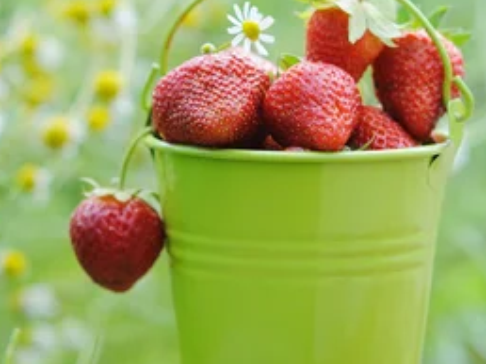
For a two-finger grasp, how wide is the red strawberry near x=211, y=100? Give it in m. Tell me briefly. Looks like 0.025 m.
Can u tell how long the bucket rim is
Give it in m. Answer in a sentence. I'd guess 0.080 m.
